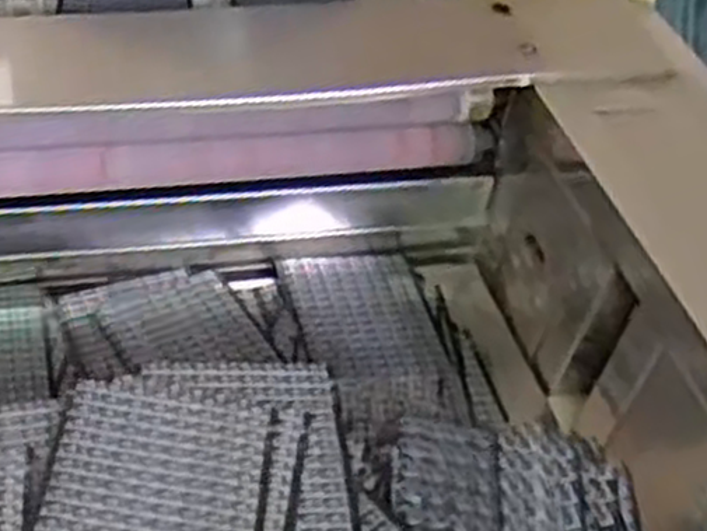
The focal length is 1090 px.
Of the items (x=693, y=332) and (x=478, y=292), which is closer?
(x=693, y=332)

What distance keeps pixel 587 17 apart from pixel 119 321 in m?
0.43

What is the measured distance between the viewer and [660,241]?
0.67 metres

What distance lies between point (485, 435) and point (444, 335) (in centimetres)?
21.1

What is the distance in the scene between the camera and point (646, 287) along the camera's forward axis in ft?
2.19

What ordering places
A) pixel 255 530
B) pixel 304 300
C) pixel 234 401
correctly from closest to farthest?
1. pixel 255 530
2. pixel 234 401
3. pixel 304 300

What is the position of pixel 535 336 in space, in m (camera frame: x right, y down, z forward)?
(0.128, 0.050, 0.813)

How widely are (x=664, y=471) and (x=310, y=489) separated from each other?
0.851ft

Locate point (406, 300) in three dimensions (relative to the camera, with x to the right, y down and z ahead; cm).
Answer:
(3.7, 2.5, 81.2)

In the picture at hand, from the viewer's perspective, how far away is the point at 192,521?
493mm

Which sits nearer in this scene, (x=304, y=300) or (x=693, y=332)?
(x=693, y=332)

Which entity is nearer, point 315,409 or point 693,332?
point 315,409

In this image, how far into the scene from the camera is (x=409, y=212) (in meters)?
0.91

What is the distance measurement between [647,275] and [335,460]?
0.24 metres

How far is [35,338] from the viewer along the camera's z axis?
71.7 cm

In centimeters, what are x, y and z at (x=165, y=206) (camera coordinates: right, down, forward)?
(-13.4, -4.2, 76.3)

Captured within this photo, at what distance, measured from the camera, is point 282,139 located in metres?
0.75

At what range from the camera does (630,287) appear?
2.252ft

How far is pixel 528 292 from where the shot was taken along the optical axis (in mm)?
811

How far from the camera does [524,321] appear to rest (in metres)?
0.82

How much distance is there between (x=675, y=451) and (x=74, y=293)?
1.298 ft

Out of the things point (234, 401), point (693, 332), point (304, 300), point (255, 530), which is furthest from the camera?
point (304, 300)

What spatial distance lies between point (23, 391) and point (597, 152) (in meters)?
0.40
